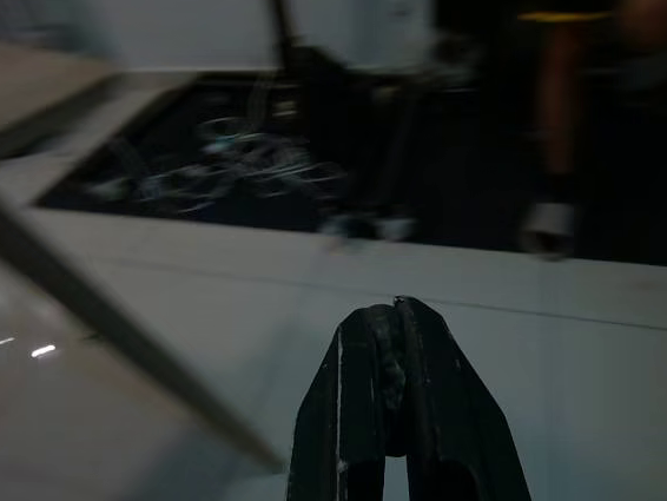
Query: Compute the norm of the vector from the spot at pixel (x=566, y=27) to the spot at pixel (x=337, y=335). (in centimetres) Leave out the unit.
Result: 104.7
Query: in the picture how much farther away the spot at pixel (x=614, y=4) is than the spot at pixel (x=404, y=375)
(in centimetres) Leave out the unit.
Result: 77.9
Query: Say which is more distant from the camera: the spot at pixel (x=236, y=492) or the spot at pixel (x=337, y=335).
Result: spot at pixel (x=236, y=492)
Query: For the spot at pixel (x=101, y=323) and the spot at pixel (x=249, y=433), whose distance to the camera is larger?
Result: spot at pixel (x=249, y=433)
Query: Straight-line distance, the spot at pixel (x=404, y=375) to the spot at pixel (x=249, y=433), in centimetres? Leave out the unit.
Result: 80.6
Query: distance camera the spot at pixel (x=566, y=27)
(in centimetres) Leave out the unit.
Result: 92.3
